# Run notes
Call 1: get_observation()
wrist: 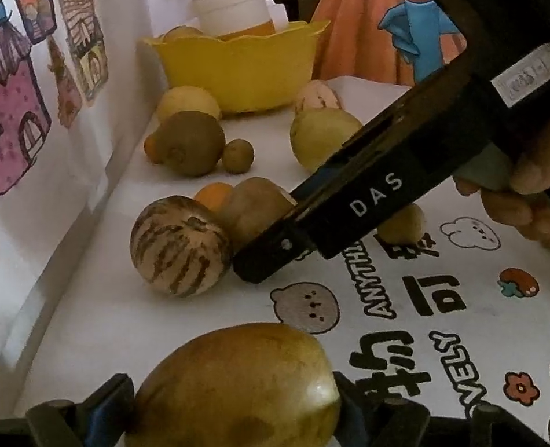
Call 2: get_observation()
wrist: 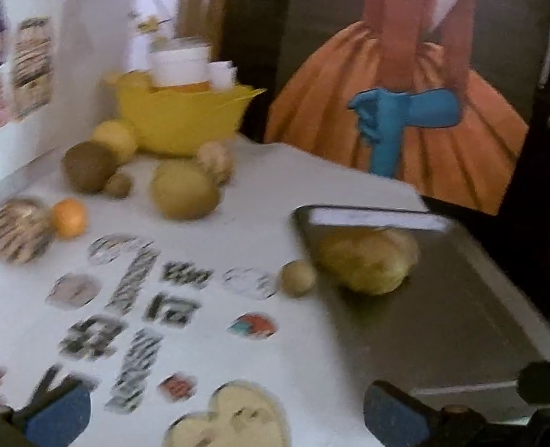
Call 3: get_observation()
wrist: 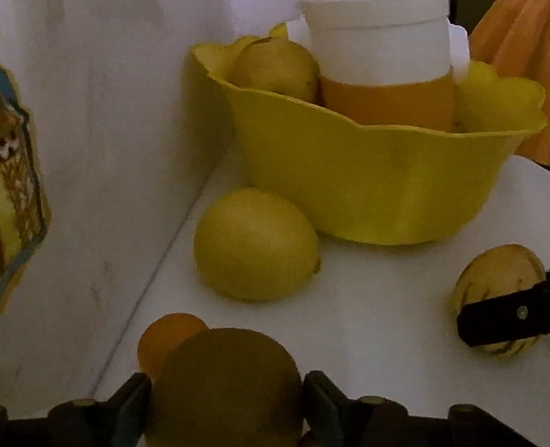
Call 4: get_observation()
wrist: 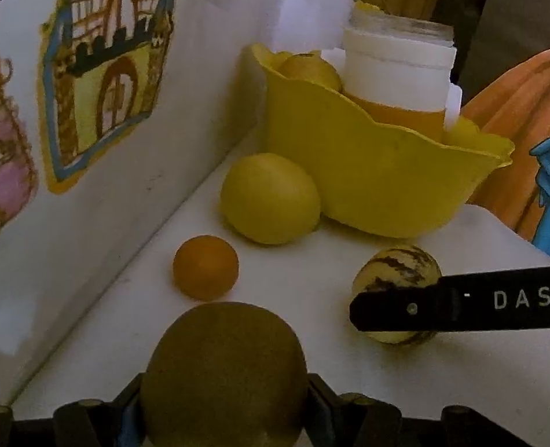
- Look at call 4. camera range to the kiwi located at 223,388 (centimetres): 10.8
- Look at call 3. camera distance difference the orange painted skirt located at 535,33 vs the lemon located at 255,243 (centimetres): 27.1
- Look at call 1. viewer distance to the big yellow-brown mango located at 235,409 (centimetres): 10.4
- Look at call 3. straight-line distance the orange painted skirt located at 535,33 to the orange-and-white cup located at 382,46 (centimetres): 44.2
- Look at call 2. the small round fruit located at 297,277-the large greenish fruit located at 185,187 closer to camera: small round fruit
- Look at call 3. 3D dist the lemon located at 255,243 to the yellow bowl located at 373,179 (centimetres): 6.3
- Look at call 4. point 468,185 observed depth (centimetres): 27.8
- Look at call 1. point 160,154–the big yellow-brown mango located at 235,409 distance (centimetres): 25.9
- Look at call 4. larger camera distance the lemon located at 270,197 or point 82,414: lemon located at 270,197
